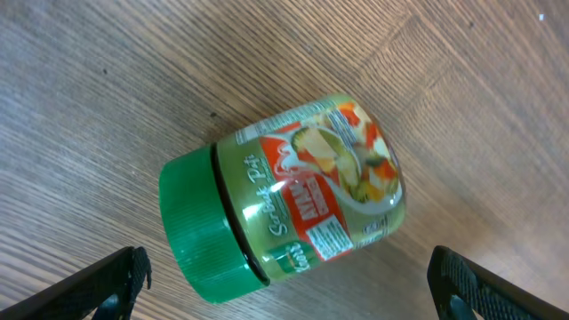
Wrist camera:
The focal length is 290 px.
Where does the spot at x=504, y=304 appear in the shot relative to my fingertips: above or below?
below
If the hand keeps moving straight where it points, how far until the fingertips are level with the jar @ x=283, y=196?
roughly 0.012 m
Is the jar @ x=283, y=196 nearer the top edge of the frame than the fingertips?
yes
